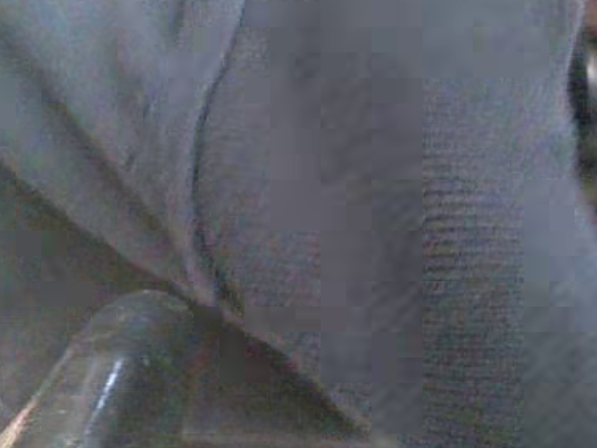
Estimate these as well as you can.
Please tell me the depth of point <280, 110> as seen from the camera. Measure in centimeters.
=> 8.0
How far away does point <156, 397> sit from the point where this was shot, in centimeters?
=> 7.2
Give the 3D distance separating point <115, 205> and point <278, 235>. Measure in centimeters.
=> 3.8
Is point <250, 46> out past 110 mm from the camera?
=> No.
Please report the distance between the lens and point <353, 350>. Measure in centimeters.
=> 7.2
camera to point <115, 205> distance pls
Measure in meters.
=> 0.105
